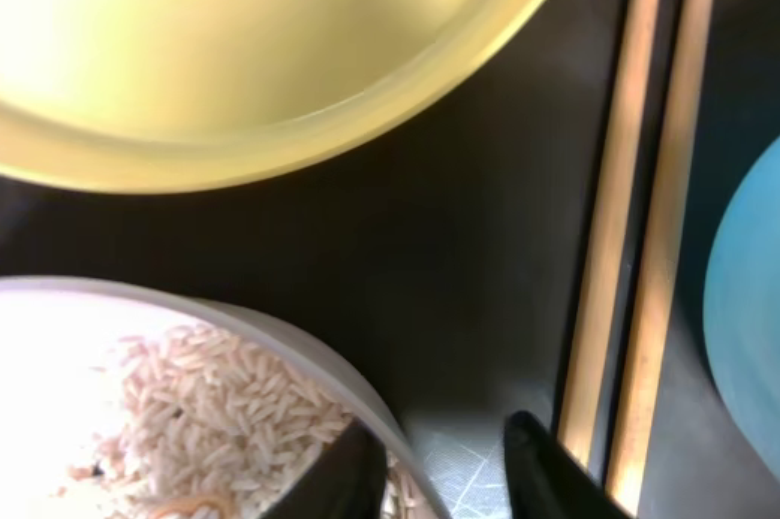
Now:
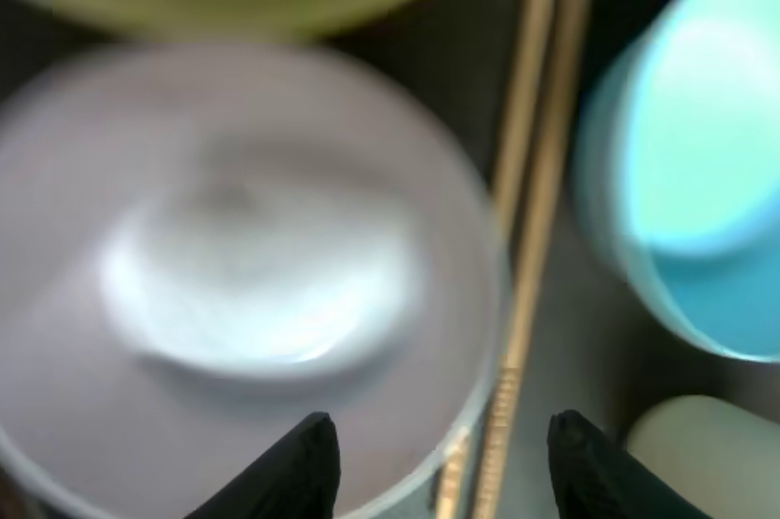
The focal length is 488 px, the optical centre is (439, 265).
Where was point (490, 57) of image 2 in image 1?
[569, 166]
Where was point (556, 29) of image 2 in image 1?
[665, 120]
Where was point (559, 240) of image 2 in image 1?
[679, 412]
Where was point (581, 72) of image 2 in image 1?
[706, 176]
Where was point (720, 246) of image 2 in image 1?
out of view
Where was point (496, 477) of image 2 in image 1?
out of view
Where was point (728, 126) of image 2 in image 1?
out of view
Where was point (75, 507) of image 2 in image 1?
out of view
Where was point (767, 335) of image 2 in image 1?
out of view
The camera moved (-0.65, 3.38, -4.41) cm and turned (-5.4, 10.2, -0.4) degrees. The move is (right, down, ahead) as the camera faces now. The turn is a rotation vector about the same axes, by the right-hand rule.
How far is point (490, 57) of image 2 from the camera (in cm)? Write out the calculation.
Match in image 1: (569, 166)
Lens distortion: small
Corrected for the turn = (569, 166) rotated by (5.4, -10.2, 0.4) degrees = (482, 121)
Parallax in y = 121 − 57 = 64 px
Pixels from centre = 121 − 265 = -144 px
Depth = (focal length × move down − pixels from centre × move ahead) / parallax = (488 × 3.38 − (-144) × (-4.41)) / 64 = (1649.44 − 635.04) / 64 = 1014.4 / 64 = 15.8 cm
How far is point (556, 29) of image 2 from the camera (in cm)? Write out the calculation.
Match in image 1: (665, 120)
Lens distortion: small
Corrected for the turn = (665, 120) rotated by (5.4, -10.2, 0.4) degrees = (573, 81)
Parallax in y = 81 − 29 = 52 px
Pixels from centre = 81 − 265 = -184 px
Depth = (focal length × move down − pixels from centre × move ahead) / parallax = (488 × 3.38 − (-184) × (-4.41)) / 52 = (1649.44 − 811.44) / 52 = 838 / 52 = 16.1 cm
